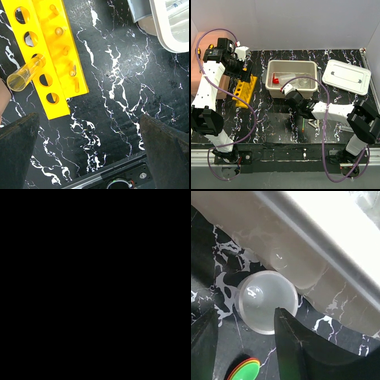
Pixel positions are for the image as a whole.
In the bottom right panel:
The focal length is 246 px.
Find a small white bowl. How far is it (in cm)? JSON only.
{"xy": [267, 301], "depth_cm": 18.7}
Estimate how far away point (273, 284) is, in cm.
18.3
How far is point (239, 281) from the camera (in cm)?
20.4
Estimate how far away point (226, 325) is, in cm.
20.2
